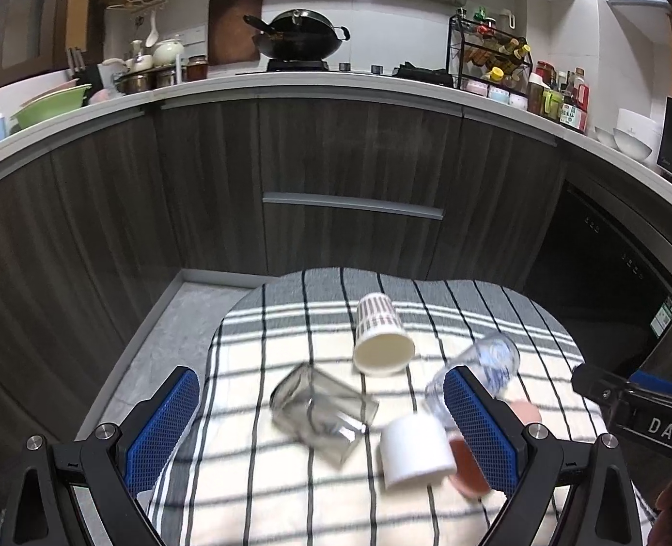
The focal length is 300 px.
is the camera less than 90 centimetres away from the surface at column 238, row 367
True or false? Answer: true
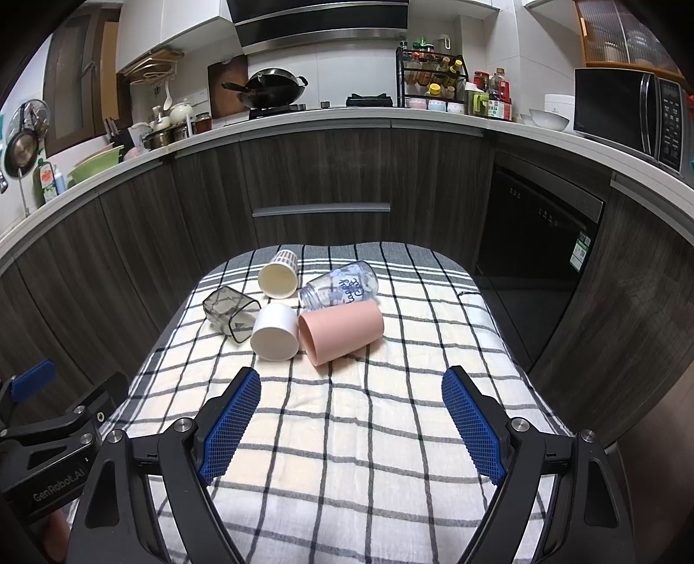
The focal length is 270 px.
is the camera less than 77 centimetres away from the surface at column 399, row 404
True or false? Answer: true
